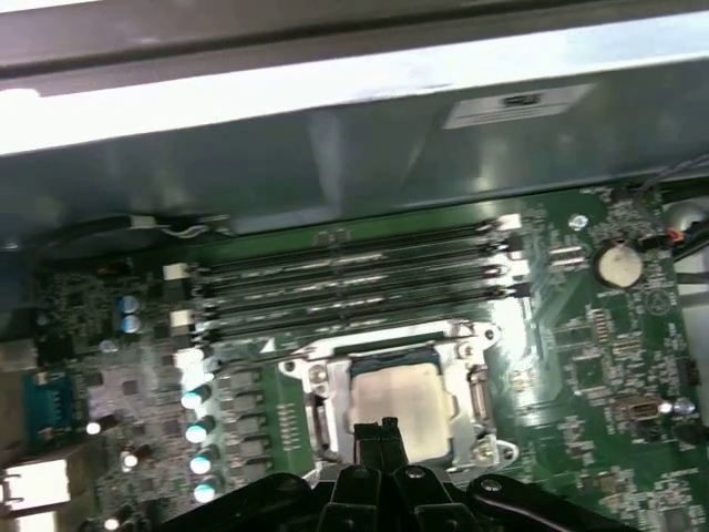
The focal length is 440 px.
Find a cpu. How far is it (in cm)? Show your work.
Pixel: (401, 401)
Edge pixels: (350, 419), (454, 410)
Size in pixels = √((454 − 350)² + (419 − 410)²) = 104 px
Actual size ≈ 4.7 cm
Depth = focal length × actual size / size in pixels = 440 × 4.7 / 104 = 19.9 cm
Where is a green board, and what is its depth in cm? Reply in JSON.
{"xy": [576, 331], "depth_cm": 20.9}
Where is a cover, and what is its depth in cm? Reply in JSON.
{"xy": [480, 391], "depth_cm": 20.0}
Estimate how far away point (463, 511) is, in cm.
9.2
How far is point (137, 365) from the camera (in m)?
0.203
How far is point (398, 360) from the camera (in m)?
0.200
